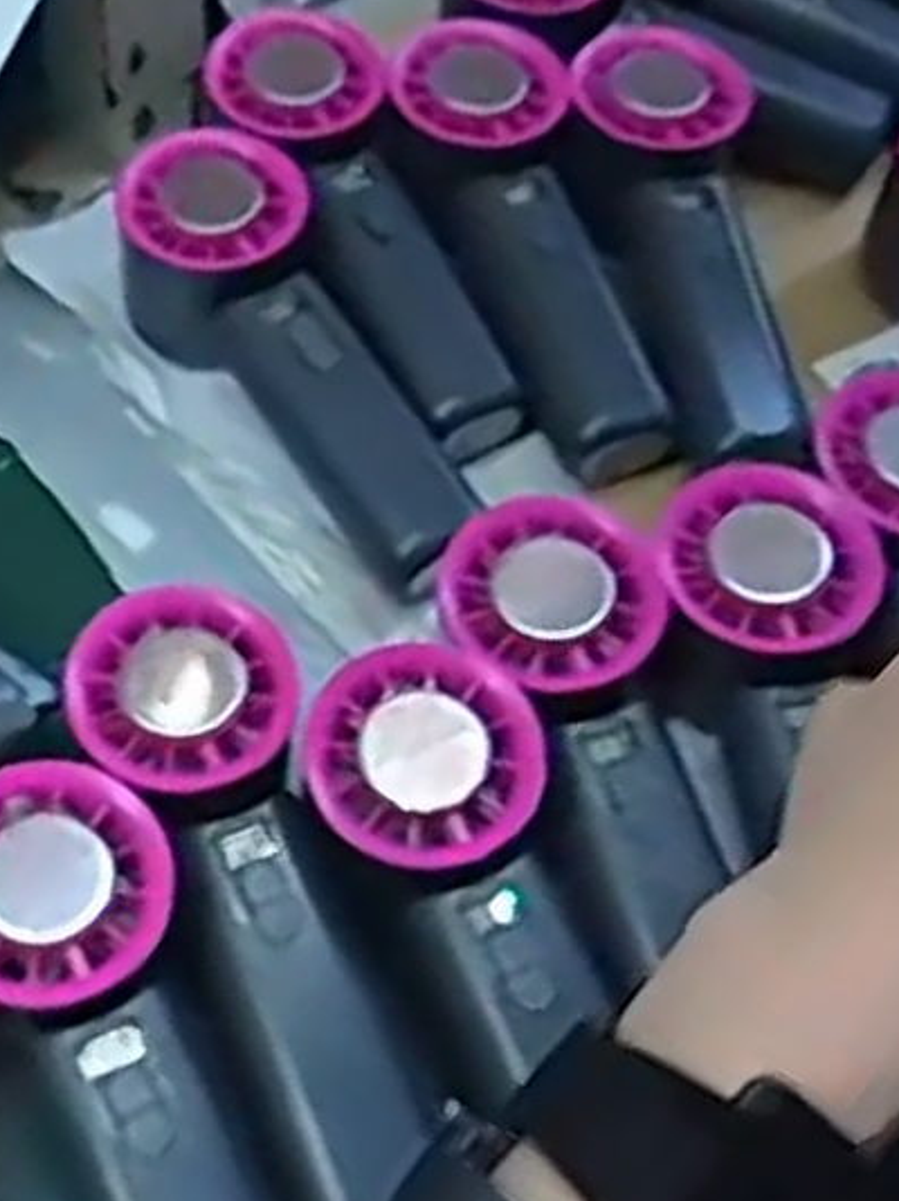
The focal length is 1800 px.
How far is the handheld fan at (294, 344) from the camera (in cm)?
54.5
